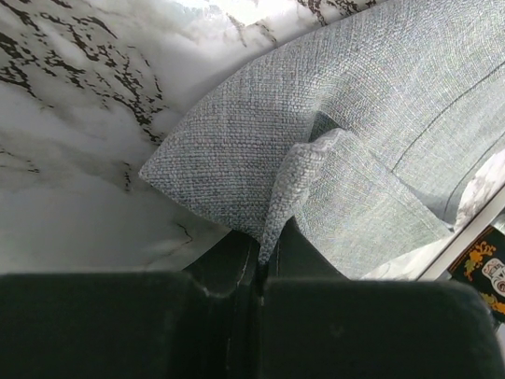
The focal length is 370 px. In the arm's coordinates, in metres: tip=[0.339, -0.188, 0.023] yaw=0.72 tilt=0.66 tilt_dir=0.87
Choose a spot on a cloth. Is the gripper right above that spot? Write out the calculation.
Cloth: pixel (357, 131)
Where the gripper would land: (263, 201)
Gap right in the image ≈ 0.045 m
Gap up in the image ≈ 0.019 m
Image right, in the arm's axes = (cos(yaw), sin(yaw)) = (cos(0.72), sin(0.72)) = (0.752, 0.659)
Image up, in the arm's axes = (-sin(yaw), cos(yaw)) = (-0.659, 0.752)
Move = gap right * image right + gap up * image up = 0.045 * (0.752, 0.659) + 0.019 * (-0.659, 0.752) = (0.021, 0.044) m
Goal = tip + move = (0.339, -0.188) + (0.021, 0.044) = (0.360, -0.144) m
Length of the move = sqrt(0.021^2 + 0.044^2) = 0.049 m
Lined up (within 0.02 m)? 0.049 >= 0.02, so no
